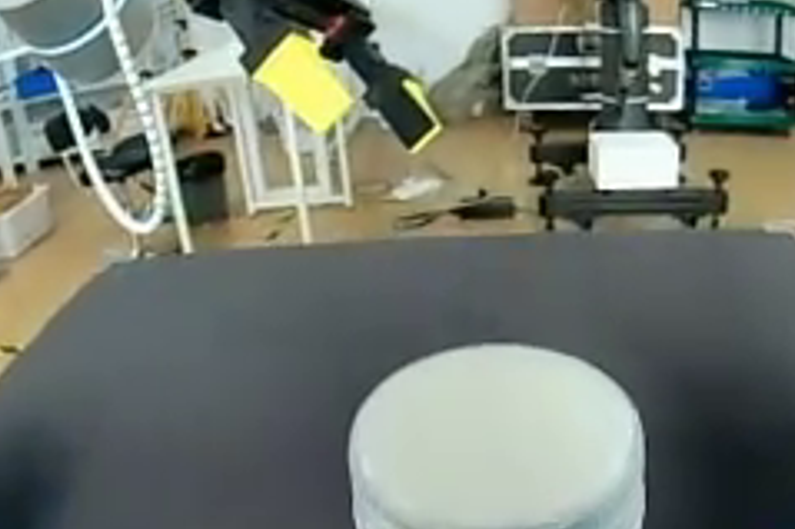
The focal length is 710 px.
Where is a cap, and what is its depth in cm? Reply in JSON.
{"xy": [493, 454], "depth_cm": 8.7}
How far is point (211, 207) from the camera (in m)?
2.685
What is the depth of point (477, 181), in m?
3.011
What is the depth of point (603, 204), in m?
2.385
